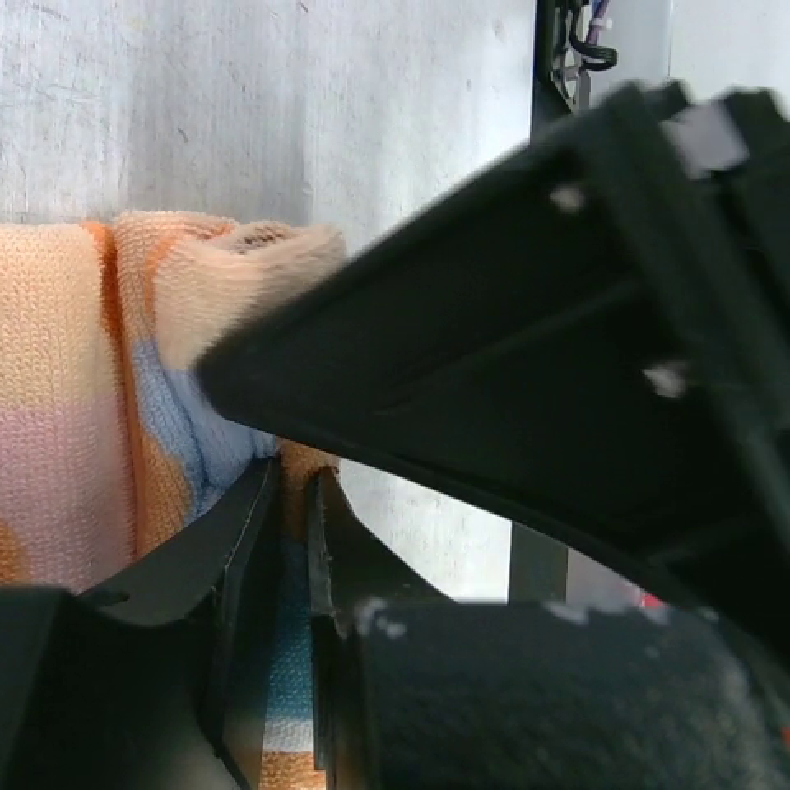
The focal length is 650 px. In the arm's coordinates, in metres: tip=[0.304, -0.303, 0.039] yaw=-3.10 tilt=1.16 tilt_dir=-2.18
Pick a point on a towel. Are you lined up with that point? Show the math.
Towel: at (4, 423)
Going straight down, the gripper lands at: (290, 476)
Error right in the image ≈ -0.054 m
Error up in the image ≈ 0.014 m
Image right, in the arm's axes = (cos(yaw), sin(yaw)) = (cos(-3.10), sin(-3.10)) = (-0.999, -0.042)
Image up, in the arm's axes = (-sin(yaw), cos(yaw)) = (0.042, -0.999)
Move = error right × image right + error up × image up = -0.054 × (-0.999, -0.042) + 0.014 × (0.042, -0.999) = (0.055, -0.012) m
New position = tip + move = (0.304, -0.303) + (0.055, -0.012) = (0.359, -0.315) m
Length of the move = √(0.055² + (-0.012)²) = 0.056 m
Lined up (within 0.02 m)? 0.056 ≥ 0.02, so no
